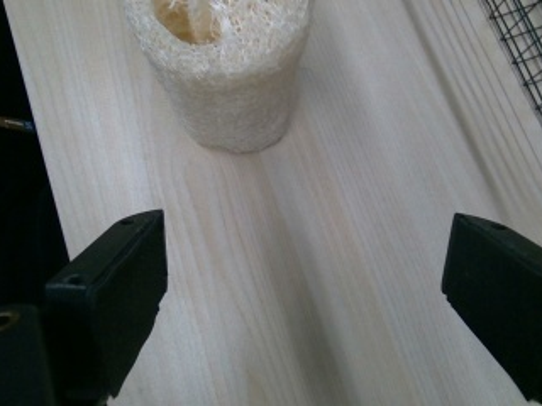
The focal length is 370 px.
Query: The spot at pixel (x=2, y=252) closer than the spot at pixel (x=53, y=49)? True or false?
Result: False
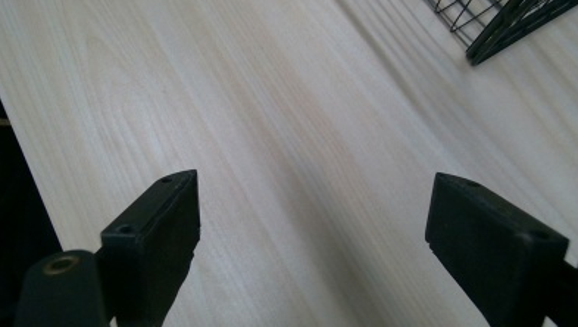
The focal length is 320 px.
Query: The spot at pixel (x=78, y=158) closer than the spot at pixel (x=430, y=310)? True or false?
Result: False
